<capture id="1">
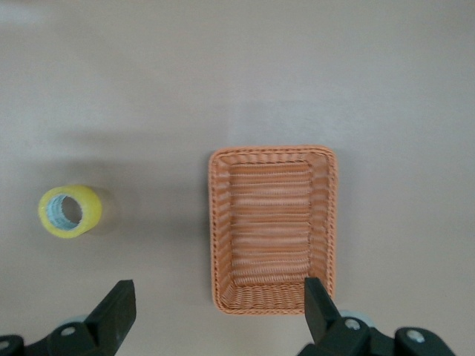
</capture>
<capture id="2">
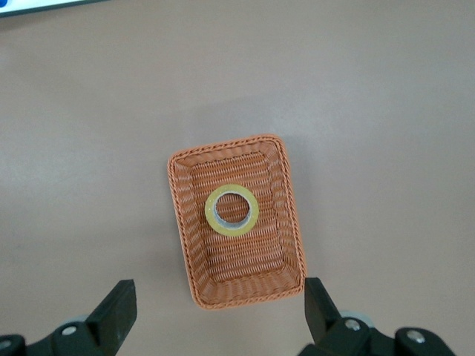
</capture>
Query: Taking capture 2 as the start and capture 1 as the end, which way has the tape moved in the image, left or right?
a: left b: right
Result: a
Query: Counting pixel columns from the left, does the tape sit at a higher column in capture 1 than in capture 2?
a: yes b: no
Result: b
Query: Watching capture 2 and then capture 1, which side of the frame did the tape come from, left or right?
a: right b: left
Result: a
